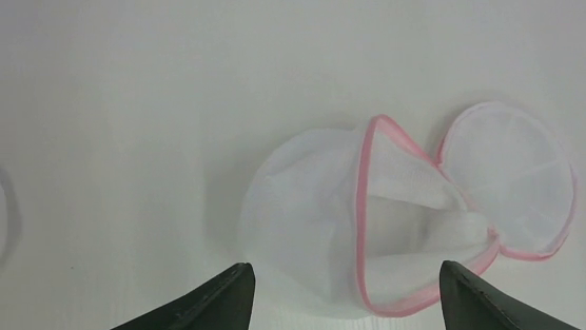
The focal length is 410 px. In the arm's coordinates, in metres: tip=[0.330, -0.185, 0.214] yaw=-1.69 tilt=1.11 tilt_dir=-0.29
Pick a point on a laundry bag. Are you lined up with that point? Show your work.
Laundry bag: at (354, 218)
Going straight down, the gripper lands at: (270, 291)
Gap right in the picture ~ 0.036 m
Gap up in the picture ~ 0.040 m
Picture right, in the arm's axes = (cos(yaw), sin(yaw)) = (cos(-1.69), sin(-1.69)) = (-0.119, -0.993)
Picture up, in the arm's axes = (-sin(yaw), cos(yaw)) = (0.993, -0.119)
Move = gap right * picture right + gap up * picture up = 0.036 * (-0.119, -0.993) + 0.040 * (0.993, -0.119) = (0.035, -0.041) m
New position = tip + move = (0.330, -0.185) + (0.035, -0.041) = (0.365, -0.226) m
Length of the move = sqrt(0.035**2 + (-0.041)**2) = 0.054 m
Lined up (within 0.02 m)? 0.054 >= 0.02, so no
